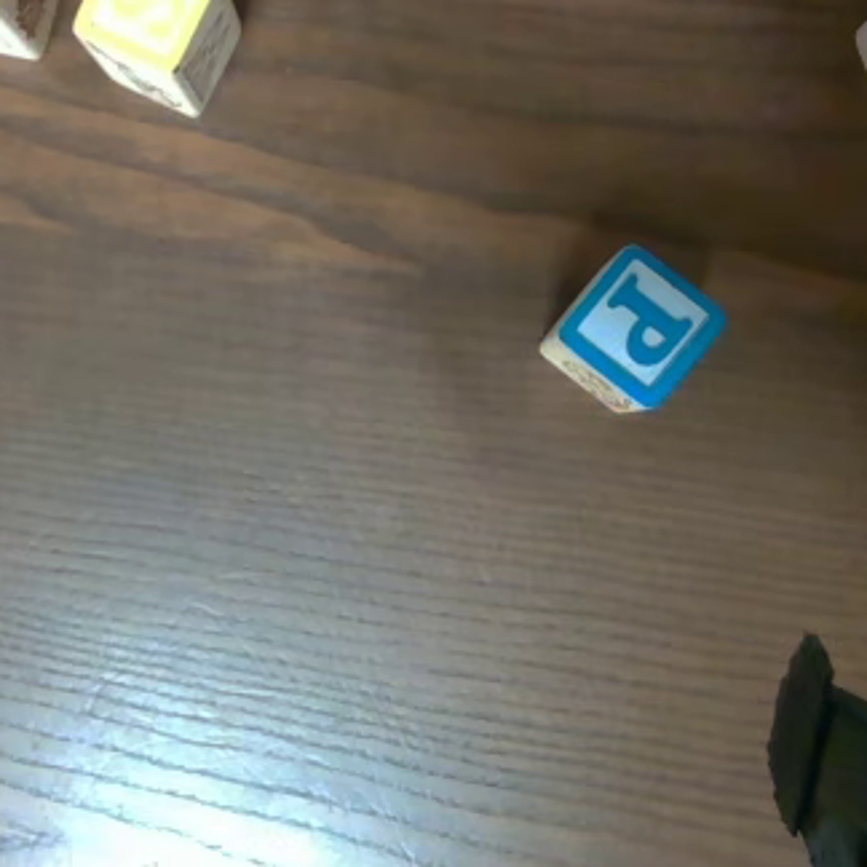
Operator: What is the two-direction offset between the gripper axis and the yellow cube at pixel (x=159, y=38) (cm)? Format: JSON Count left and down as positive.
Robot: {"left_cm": 4.2, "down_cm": -8.0}
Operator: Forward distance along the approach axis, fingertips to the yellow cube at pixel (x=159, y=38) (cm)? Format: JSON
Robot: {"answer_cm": 17.2}
